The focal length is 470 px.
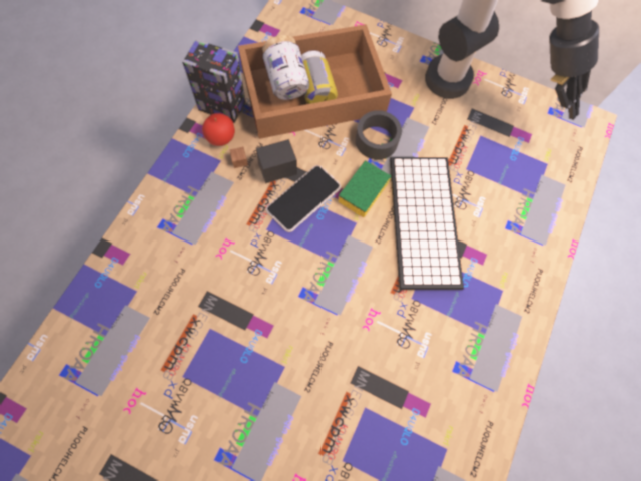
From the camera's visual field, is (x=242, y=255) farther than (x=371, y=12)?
No

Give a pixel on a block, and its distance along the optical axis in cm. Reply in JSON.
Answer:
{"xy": [277, 161], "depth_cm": 96.4}

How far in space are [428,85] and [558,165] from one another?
350 mm

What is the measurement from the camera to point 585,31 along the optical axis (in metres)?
0.723

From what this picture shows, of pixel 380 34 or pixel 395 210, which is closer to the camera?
pixel 395 210

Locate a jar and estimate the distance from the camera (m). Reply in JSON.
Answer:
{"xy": [318, 78], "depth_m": 1.029}

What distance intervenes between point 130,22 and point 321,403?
1.771m

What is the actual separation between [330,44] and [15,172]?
126.0 cm

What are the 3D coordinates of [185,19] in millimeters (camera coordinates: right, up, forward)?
(-556, 912, 1935)

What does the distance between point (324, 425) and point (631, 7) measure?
112.7 cm

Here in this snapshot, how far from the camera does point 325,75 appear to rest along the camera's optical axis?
103.6 cm

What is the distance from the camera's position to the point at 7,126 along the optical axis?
5.668 feet

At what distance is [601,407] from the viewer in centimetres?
146.5

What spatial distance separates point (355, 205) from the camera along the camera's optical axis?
3.185 ft

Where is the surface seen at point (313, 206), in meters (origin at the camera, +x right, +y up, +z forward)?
(-0.014, 0.071, 0.994)

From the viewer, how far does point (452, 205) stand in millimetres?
1002

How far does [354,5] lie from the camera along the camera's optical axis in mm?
1403

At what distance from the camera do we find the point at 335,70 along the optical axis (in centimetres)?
112.7

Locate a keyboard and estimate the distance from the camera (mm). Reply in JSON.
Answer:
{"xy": [425, 224], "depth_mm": 980}

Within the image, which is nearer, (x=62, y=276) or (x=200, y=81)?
(x=200, y=81)
